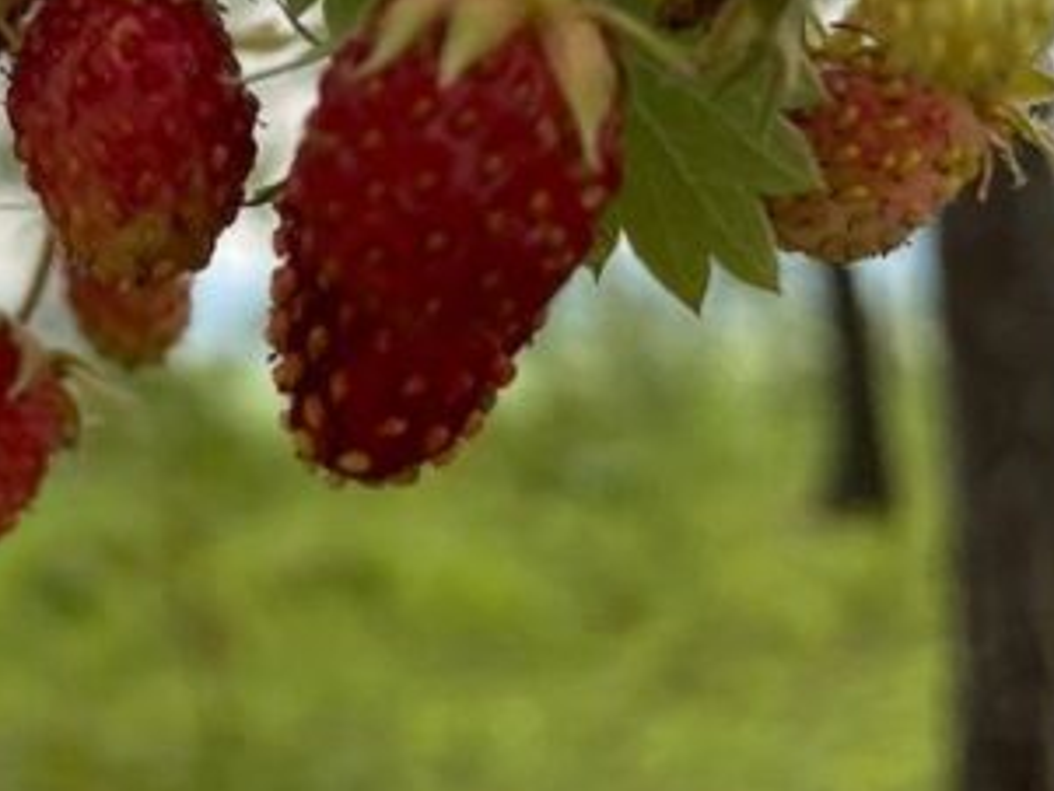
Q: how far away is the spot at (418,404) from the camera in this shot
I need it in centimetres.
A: 20.2 centimetres
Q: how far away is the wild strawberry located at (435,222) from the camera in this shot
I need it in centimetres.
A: 19.6 centimetres
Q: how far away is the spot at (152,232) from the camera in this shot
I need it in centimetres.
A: 21.2 centimetres
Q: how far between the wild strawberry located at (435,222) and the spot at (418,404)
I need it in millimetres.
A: 10 millimetres
